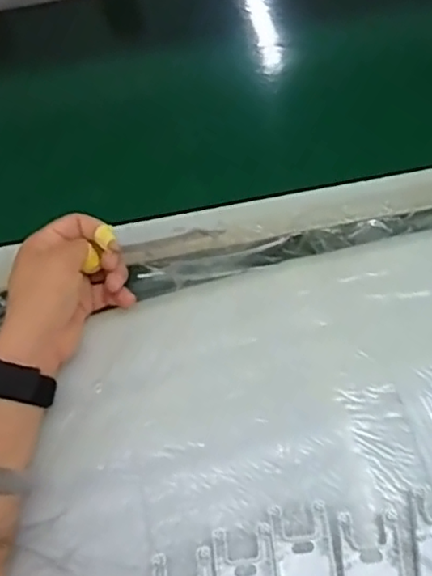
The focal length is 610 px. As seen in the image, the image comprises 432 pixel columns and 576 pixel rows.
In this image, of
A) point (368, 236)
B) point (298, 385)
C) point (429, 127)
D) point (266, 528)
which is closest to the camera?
point (266, 528)

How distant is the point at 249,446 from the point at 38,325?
0.556 feet

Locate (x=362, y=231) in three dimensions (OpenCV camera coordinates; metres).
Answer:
(0.123, -0.047, 0.507)

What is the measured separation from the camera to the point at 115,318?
49.2cm

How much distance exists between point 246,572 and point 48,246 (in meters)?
0.26

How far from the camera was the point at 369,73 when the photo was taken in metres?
0.76

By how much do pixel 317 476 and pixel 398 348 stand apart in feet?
0.38

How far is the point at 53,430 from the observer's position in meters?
0.46

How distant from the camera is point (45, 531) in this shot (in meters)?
0.43

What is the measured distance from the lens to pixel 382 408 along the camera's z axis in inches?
17.54

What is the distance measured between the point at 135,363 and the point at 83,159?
17.48 inches

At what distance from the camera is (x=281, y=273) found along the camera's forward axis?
499mm

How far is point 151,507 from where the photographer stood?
1.423ft

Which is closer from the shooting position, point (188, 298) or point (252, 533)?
point (252, 533)

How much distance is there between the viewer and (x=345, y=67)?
76.8cm

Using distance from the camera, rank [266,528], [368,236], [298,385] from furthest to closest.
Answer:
[368,236]
[298,385]
[266,528]

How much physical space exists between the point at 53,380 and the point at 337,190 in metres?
0.28

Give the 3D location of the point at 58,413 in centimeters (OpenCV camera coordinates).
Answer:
(-11.5, 9.2, 46.1)

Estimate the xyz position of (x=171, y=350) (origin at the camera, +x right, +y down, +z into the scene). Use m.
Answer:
(-0.034, 0.048, 0.481)

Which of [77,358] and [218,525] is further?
[77,358]

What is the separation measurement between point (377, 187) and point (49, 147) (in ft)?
1.57

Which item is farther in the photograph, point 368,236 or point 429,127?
point 429,127

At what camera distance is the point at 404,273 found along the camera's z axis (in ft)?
1.58
